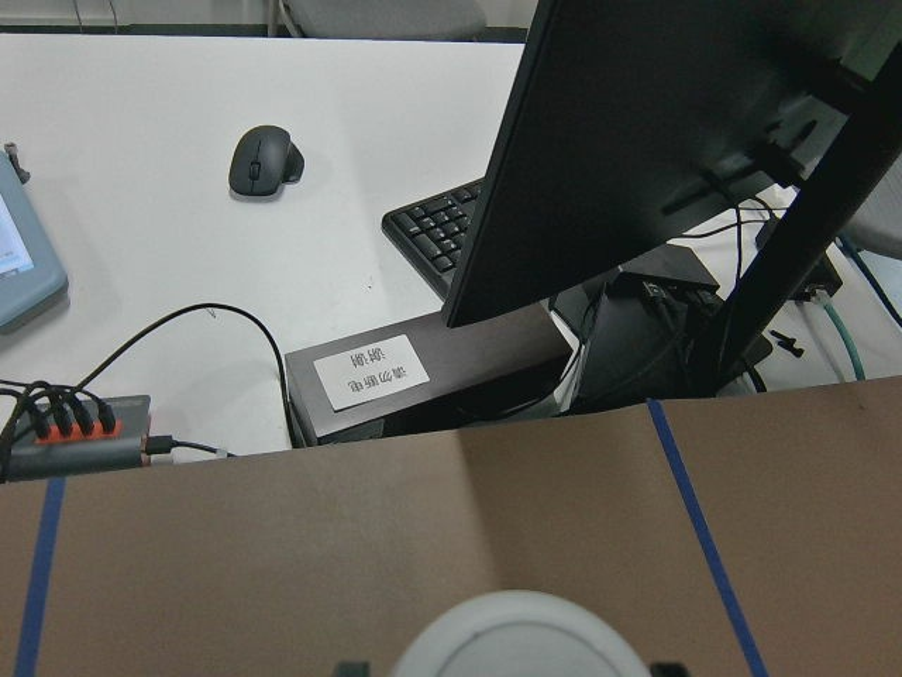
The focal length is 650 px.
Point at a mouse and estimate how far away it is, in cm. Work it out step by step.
Location: (268, 161)
Edge pixels: (231, 160), (303, 160)
Size in the image = 303 - 231 = 72 px
Physical size ≈ 7.8 cm
Depth = focal length × physical size / size in the image = 650 × 7.8 / 72 = 70.4 cm
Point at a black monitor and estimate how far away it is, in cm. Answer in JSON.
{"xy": [656, 113], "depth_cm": 37.5}
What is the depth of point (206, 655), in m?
0.348
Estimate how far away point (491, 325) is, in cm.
56.1
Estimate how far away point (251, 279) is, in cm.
64.1
